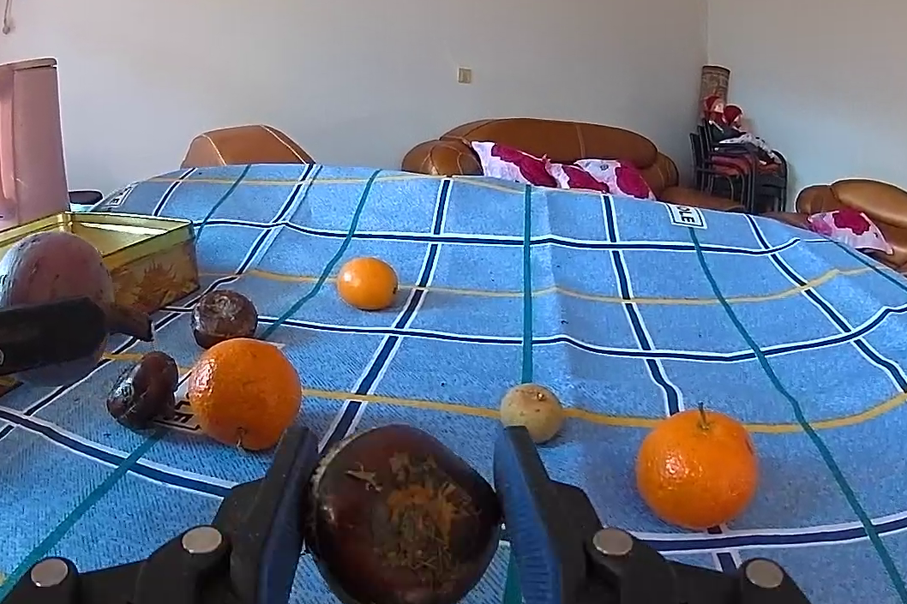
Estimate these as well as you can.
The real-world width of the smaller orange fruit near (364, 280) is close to 4.0 cm.
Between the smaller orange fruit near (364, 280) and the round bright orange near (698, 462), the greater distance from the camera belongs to the smaller orange fruit.
